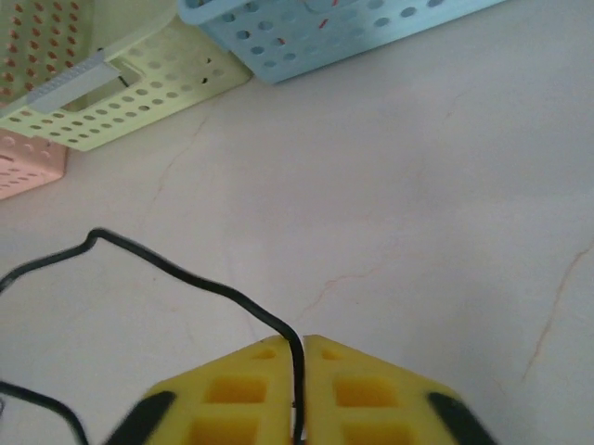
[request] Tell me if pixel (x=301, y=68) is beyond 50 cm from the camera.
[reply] No.
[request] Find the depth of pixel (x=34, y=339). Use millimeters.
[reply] Somewhere near 324 mm.
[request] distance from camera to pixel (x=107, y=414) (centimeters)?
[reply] The depth is 26.7 cm.
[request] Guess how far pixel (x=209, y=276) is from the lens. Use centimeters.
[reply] 25.2 cm, roughly.
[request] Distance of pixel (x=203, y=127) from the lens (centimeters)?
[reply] Pixel (x=203, y=127) sits about 28.6 cm away.
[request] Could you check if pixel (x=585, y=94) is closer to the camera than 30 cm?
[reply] Yes.
